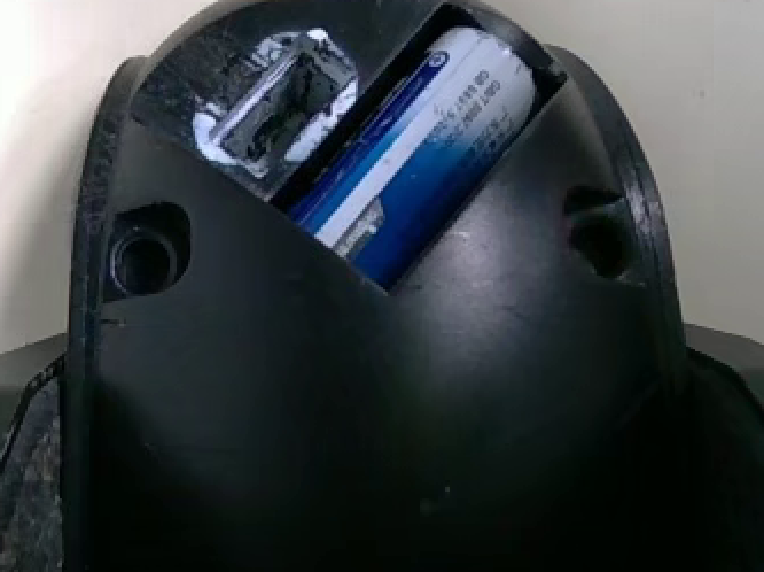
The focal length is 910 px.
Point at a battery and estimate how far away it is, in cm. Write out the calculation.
Pixel: (427, 145)
Edge pixels: (377, 112), (470, 191)
Size in the image = √((470 - 377)² + (191 - 112)²) = 122 px
Physical size ≈ 1.1 cm
Distance = focal length × physical size / size in the image = 910 × 1.1 / 122 = 8.2 cm
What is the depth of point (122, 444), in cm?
7.7
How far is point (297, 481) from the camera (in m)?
0.076
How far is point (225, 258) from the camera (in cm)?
8.1
